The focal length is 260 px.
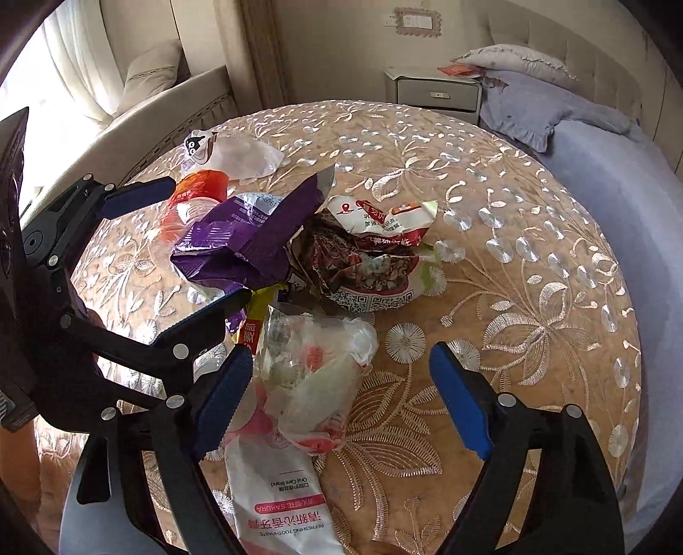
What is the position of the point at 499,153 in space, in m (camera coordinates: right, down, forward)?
(0.204, -0.165, 0.266)

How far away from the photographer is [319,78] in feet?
3.990

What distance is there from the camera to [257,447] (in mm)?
111

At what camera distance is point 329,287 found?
5.05 inches

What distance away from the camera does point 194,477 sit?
0.042 meters

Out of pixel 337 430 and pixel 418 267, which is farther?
pixel 418 267

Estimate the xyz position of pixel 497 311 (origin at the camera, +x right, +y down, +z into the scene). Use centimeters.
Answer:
(10.0, 2.0, 14.7)

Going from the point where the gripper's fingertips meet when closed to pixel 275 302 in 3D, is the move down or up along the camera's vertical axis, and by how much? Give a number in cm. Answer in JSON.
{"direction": "up", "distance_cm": 2.6}

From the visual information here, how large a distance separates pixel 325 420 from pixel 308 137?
336 mm

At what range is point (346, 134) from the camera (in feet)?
1.020

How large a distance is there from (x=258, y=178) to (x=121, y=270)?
0.186 meters

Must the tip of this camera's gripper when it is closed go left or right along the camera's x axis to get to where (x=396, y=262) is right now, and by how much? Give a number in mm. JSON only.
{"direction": "right", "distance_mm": 25}

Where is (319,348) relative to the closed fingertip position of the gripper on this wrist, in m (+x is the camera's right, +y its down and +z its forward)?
(-0.011, -0.008, -0.021)

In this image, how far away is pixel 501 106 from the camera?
32.08 inches

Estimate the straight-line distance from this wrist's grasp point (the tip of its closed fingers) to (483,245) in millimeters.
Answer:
134

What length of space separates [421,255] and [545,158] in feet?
3.152

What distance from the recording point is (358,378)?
106mm

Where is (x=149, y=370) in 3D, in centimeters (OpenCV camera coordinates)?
(-7.8, 3.7, 8.1)

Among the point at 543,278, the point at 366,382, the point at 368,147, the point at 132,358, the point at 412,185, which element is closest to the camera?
the point at 132,358

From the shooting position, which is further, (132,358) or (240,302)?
(240,302)

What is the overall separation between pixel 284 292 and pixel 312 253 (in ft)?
0.080

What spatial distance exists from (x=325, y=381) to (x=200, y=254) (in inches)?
3.19

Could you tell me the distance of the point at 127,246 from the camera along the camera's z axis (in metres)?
0.233

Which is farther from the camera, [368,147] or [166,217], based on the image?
[368,147]

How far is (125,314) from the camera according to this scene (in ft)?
0.575

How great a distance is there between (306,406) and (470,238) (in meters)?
0.166

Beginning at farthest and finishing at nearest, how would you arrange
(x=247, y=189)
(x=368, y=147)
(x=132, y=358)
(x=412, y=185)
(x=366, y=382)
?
1. (x=368, y=147)
2. (x=247, y=189)
3. (x=412, y=185)
4. (x=366, y=382)
5. (x=132, y=358)
